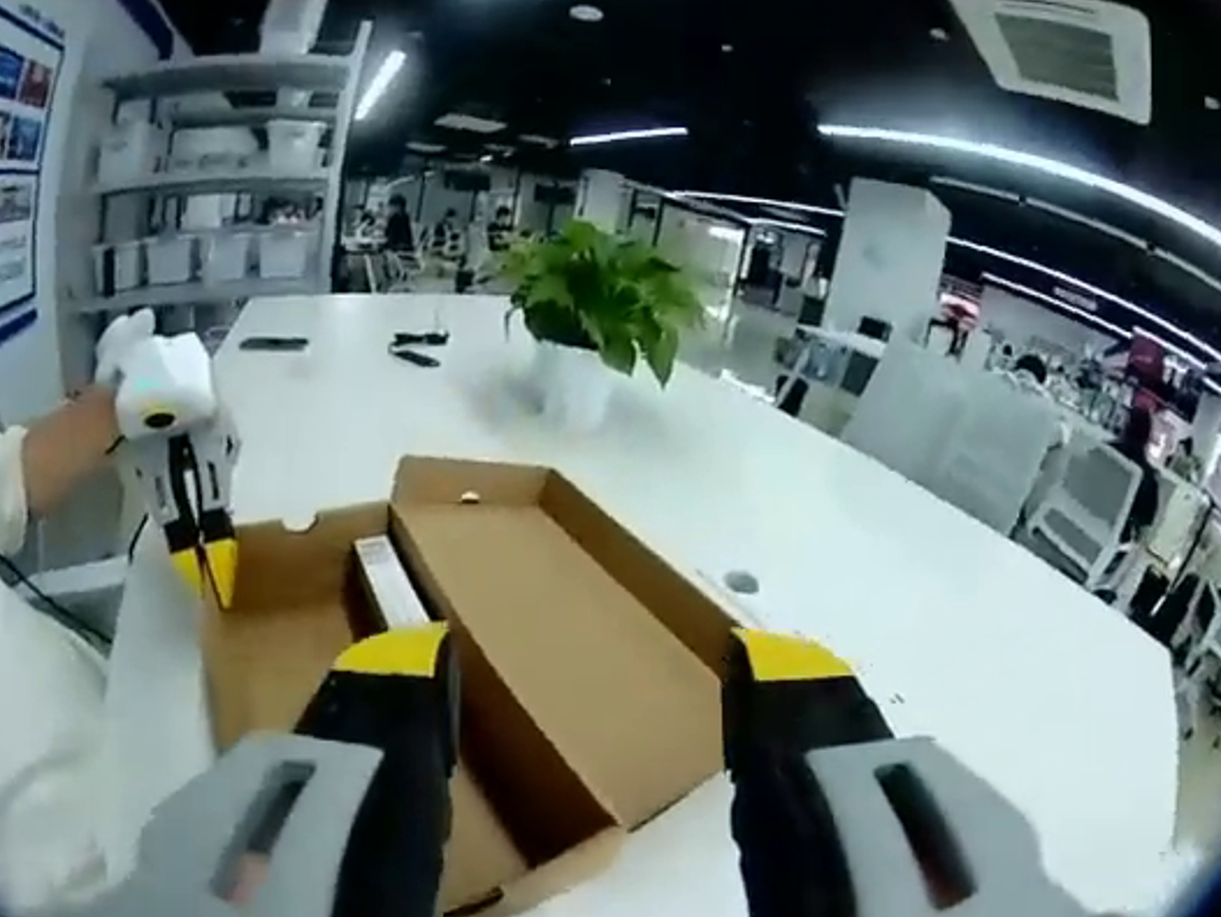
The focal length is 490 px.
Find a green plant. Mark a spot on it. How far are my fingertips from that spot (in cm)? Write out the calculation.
Where the fingertips would meet: at (616, 614), depth: about 12.8 cm
Green plant: at (600, 291), depth: about 72.6 cm
Ahead = object depth - fingertip depth = 72.6 - 12.8 = 59.8 cm
Right of the fingertips: about 2.6 cm
Down from the fingertips: about -24.3 cm
Distance = sqrt(ahead^2 + right^2 + down^2) = sqrt(59.8^2 + 2.6^2 + (-24.3)^2) = 64.6 cm
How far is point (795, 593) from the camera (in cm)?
47.0
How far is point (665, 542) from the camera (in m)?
0.537
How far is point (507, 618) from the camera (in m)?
0.282
